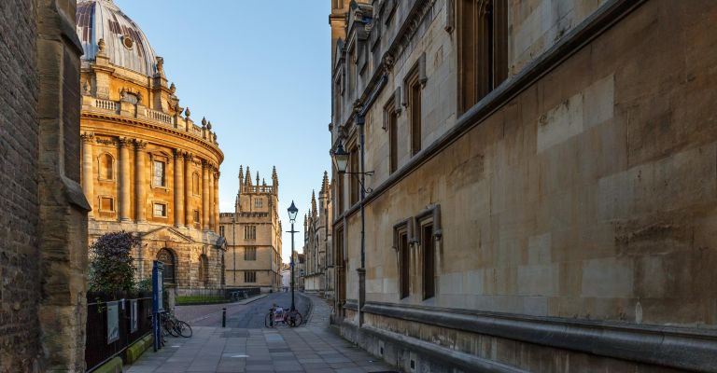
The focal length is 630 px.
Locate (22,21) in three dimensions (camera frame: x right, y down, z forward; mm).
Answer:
(-4884, -2398, 9102)

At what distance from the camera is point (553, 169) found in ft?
22.5

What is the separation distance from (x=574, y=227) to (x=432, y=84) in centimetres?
579

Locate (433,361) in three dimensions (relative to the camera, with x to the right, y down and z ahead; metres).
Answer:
(1.26, 2.92, 10.45)

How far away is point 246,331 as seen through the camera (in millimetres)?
24562

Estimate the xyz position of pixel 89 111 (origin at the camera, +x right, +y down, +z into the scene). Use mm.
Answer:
(-23511, -6560, 54594)

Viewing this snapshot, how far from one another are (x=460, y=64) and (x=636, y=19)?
4.77 m

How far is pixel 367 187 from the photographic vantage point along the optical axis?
18109 millimetres

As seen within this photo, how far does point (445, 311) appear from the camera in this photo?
1040 cm

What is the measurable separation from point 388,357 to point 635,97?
31.8 ft

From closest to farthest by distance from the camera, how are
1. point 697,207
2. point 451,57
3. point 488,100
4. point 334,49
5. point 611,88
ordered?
point 697,207 < point 611,88 < point 488,100 < point 451,57 < point 334,49

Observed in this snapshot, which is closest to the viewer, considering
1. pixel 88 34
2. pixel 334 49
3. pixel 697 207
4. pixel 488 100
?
pixel 697 207

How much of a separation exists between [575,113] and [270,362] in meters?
10.8

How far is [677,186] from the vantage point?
4.77 m

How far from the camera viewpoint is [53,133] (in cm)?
993

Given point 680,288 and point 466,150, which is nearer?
point 680,288

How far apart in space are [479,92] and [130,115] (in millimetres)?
52350

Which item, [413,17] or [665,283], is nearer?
[665,283]

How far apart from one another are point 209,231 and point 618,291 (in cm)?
6335

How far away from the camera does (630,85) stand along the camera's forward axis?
539 centimetres

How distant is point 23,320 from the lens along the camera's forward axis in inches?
342

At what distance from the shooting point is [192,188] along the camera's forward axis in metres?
63.3

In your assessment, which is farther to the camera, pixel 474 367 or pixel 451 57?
pixel 451 57
